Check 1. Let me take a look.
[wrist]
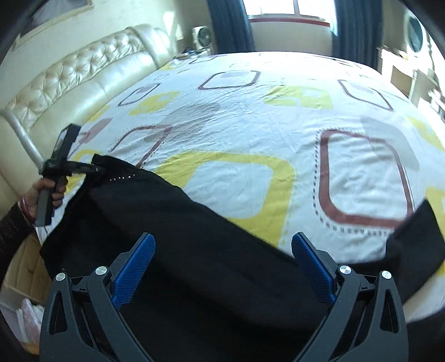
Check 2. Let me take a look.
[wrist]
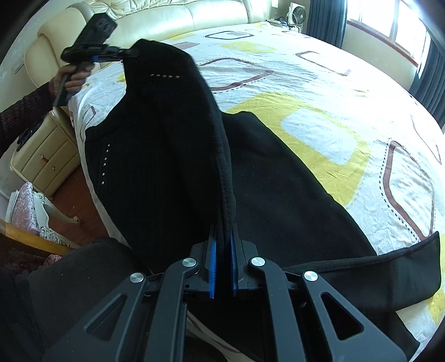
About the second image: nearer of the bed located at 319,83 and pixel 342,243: Pixel 342,243
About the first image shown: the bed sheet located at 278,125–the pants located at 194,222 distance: 275 mm
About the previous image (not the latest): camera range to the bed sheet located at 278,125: 347 mm
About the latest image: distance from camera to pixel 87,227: 732 mm
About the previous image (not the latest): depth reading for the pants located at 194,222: 212 mm
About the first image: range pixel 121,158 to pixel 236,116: 322 mm
